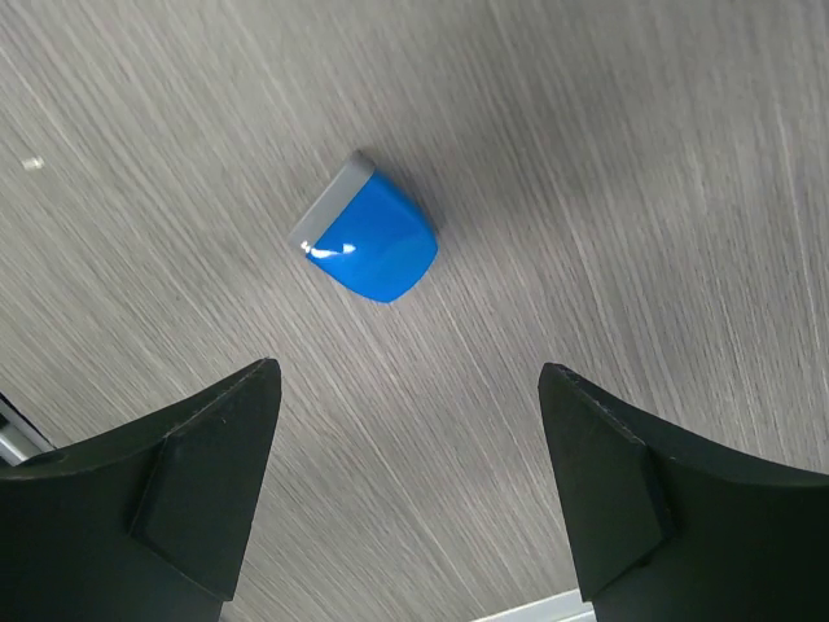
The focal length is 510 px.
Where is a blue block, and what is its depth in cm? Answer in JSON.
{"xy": [364, 233], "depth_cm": 19.7}
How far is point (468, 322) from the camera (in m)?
0.24
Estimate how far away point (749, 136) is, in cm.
20.4
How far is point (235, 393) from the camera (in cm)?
11.4
